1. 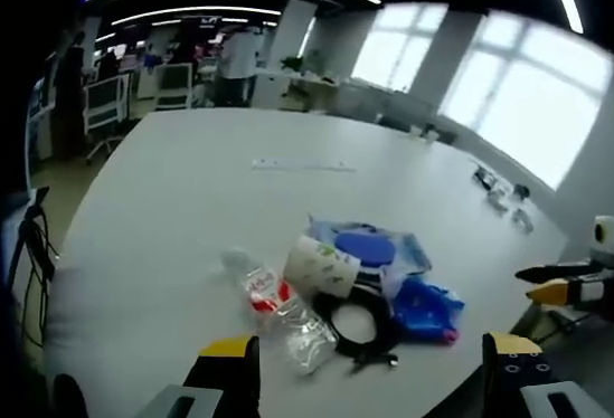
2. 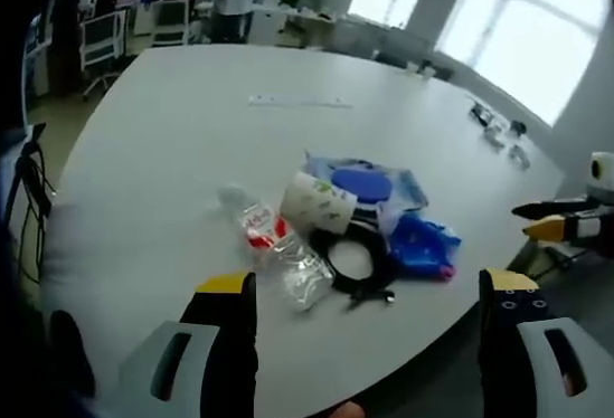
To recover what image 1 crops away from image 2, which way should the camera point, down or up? down
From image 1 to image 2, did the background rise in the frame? yes
